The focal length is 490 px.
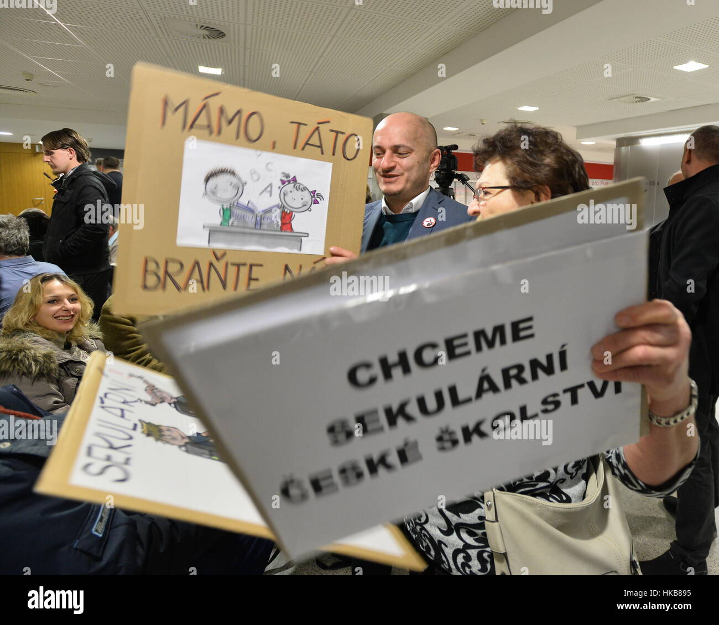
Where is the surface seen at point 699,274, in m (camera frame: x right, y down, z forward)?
(1.33, -0.15, 1.92)

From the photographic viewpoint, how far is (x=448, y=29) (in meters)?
4.38

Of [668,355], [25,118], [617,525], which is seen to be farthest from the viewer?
[25,118]

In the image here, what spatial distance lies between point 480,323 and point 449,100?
650cm

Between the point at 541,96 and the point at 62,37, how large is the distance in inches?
216

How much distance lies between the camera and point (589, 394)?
0.49m

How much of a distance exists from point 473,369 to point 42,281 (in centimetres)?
224

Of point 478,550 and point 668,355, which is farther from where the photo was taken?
point 478,550

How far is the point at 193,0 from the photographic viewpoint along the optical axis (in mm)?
3842

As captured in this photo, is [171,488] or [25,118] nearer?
[171,488]

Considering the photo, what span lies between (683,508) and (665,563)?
258 mm

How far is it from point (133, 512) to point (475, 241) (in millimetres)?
890

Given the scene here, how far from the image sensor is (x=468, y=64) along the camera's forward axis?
4.80 m

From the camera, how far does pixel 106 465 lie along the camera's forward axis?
441 millimetres

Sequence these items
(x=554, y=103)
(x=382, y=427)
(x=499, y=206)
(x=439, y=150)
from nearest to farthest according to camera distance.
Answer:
(x=382, y=427) → (x=499, y=206) → (x=439, y=150) → (x=554, y=103)

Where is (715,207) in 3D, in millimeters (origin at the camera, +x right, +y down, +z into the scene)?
(1388, -409, 1923)

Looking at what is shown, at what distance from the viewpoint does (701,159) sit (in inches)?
82.0

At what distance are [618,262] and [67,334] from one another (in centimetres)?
227

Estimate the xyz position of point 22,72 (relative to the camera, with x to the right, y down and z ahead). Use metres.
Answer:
(-4.20, -3.00, 6.15)

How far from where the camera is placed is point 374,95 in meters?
6.89

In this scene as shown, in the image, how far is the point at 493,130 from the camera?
370 inches

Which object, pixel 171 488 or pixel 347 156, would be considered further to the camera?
pixel 347 156

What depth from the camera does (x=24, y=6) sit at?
4.08m
